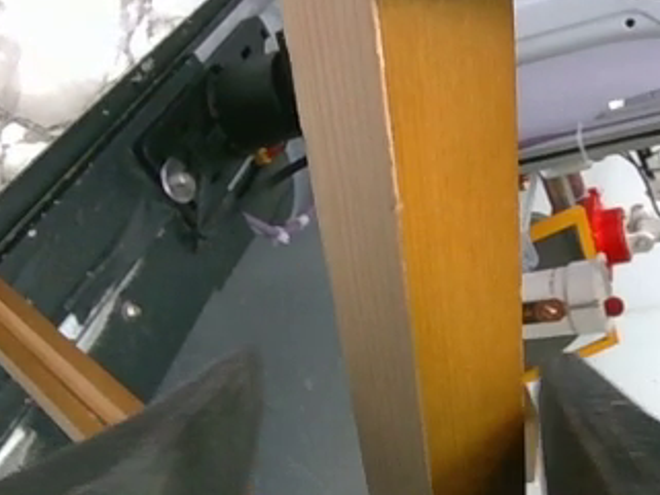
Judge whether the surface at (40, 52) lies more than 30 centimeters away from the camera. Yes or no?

Yes.

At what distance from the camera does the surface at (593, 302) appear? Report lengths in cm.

86.3 centimeters.

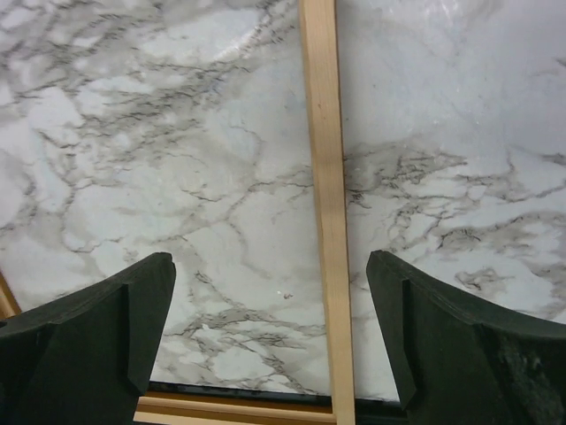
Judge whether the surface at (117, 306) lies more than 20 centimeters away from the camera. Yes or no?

No.

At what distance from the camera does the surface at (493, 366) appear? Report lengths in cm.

6.2 centimeters.

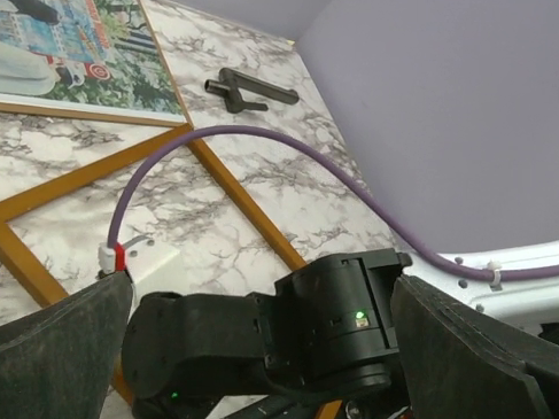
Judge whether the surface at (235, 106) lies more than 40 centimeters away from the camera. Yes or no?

Yes.

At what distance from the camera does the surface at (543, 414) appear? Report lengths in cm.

6.3 centimeters.

